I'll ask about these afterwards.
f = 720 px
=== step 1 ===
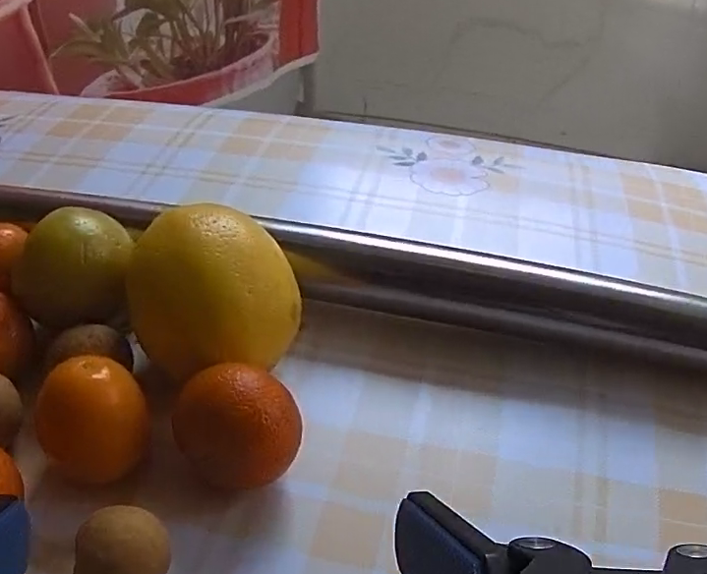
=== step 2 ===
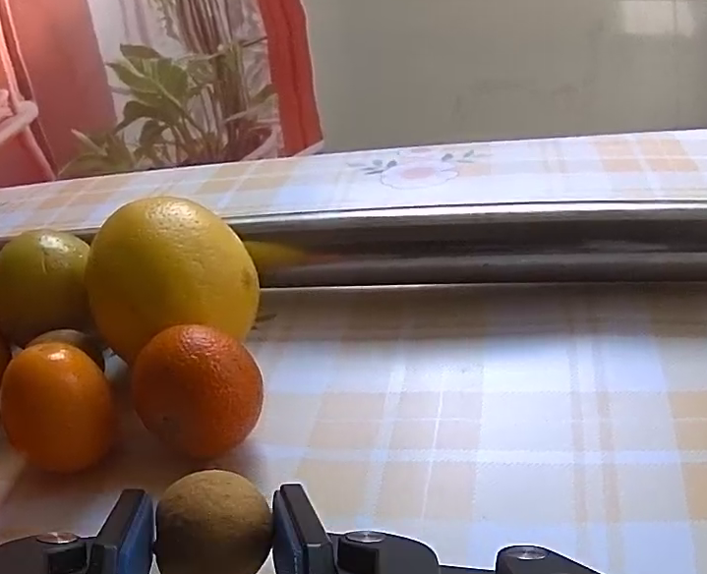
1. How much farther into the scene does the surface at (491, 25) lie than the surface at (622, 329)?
approximately 1.016 meters
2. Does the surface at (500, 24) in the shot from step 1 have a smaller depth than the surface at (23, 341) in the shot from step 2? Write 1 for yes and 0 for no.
0
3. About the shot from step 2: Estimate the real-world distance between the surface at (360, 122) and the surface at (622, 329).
approximately 1.182 meters
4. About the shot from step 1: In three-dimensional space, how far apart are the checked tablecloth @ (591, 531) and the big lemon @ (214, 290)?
approximately 0.136 meters
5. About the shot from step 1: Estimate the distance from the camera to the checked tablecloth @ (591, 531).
approximately 0.207 meters
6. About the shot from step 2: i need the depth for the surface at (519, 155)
approximately 0.366 meters
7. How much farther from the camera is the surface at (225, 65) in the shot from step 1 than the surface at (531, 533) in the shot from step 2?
0.882 meters
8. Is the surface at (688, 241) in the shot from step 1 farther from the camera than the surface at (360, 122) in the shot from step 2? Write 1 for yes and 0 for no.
0
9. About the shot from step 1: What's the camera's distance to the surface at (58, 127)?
approximately 0.393 meters
